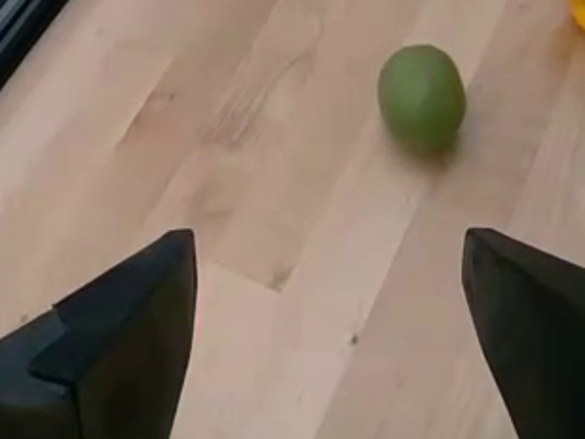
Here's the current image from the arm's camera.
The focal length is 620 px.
Is the green round fruit near [422, 95] wider than 2 cm across? Reply YES or NO.
Answer: YES
answer left or right: which way must the green round fruit near [422, 95] move to be horizontally centred in the image?
Answer: left
